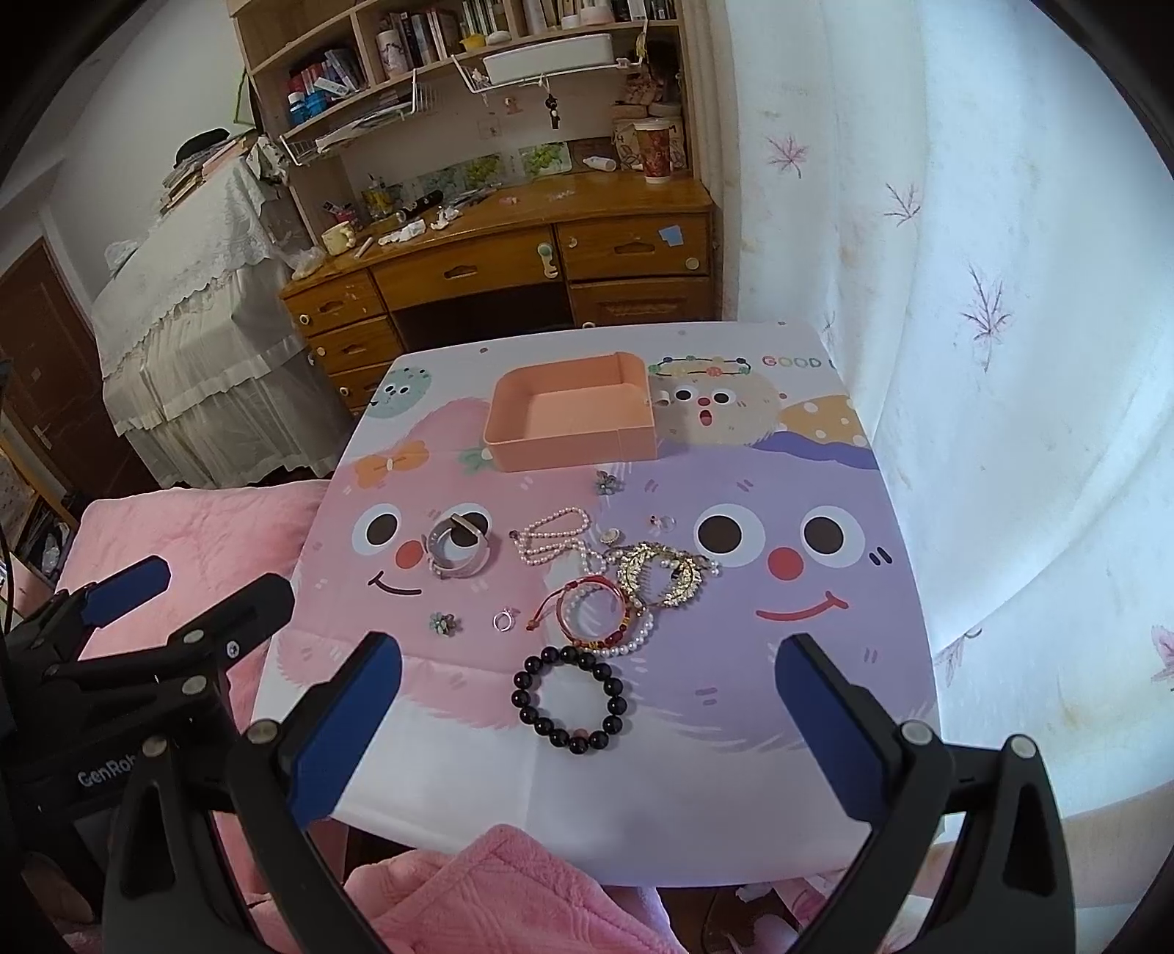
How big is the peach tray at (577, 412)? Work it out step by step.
Physical size ≈ 18.7 cm
Edges: (487, 419), (650, 404)
Apparent size = √((650 − 487)² + (419 − 404)²) = 164 px
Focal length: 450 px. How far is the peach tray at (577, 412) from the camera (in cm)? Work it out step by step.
Depth = focal length × physical size / apparent size = 450 × 18.7 / 164 = 51.3 cm
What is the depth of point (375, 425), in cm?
58.5
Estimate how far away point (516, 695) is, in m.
0.33
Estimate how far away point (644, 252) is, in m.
0.88
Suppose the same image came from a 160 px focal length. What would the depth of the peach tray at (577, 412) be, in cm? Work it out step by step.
Depth = focal length × physical size / apparent size = 160 × 18.7 / 164 = 18.2 cm
